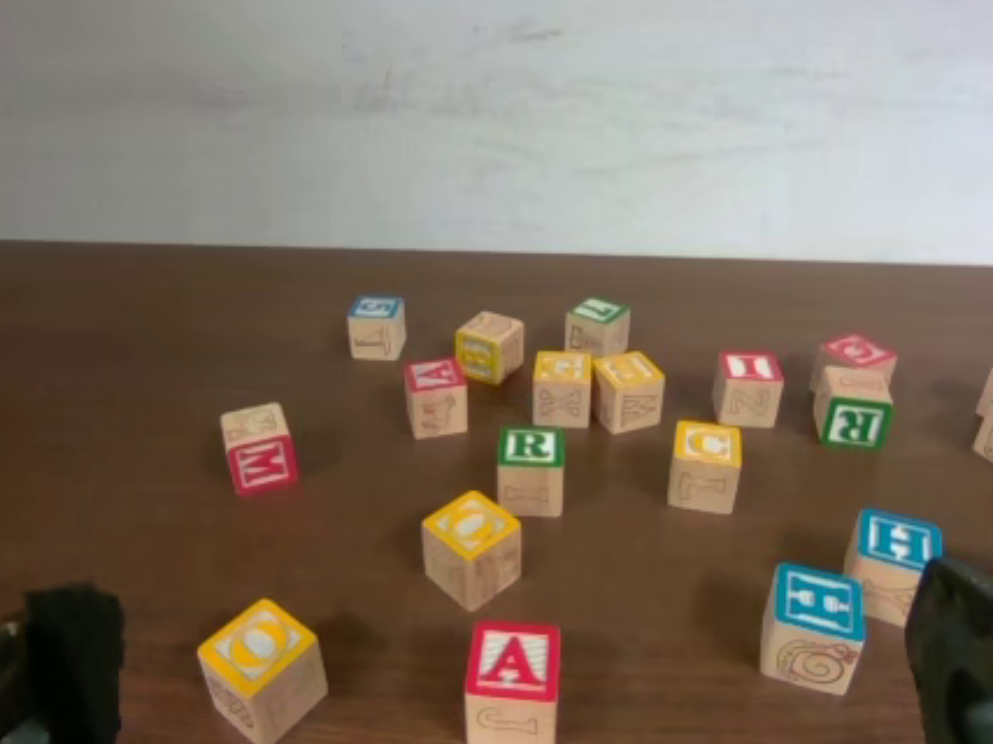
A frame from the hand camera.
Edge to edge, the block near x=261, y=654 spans 0.039 m.
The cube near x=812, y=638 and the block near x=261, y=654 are 0.190 m apart.
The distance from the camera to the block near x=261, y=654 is 0.255 m.
